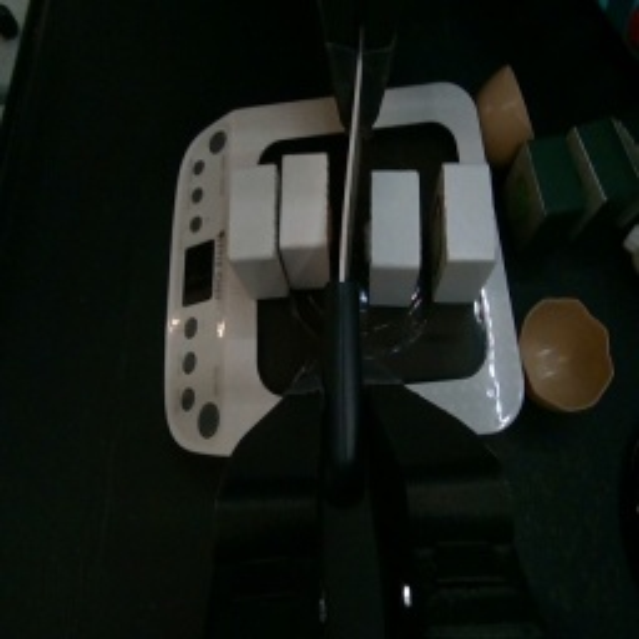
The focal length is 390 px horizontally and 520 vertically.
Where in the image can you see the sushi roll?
(393,225)

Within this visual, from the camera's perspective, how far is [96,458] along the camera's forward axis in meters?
0.210

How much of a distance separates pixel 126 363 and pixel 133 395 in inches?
0.63

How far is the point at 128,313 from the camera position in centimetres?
23.0

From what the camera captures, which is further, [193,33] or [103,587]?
[193,33]

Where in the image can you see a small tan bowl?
[562,350]

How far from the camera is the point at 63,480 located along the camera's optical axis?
208mm

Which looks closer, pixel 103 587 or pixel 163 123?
pixel 103 587

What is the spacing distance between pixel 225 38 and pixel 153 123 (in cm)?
7.0

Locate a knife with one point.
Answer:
(348, 238)

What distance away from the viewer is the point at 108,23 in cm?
29.8

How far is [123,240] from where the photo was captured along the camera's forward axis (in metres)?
0.244

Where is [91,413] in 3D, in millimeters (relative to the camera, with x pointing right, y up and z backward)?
(-127, -39, -217)

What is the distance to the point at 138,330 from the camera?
0.227 m

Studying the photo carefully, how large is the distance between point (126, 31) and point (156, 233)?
0.463ft

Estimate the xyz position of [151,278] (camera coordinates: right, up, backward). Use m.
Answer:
(-0.101, 0.019, -0.235)

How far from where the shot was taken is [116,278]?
238 mm

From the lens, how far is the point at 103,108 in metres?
0.276

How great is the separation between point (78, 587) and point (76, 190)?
182mm
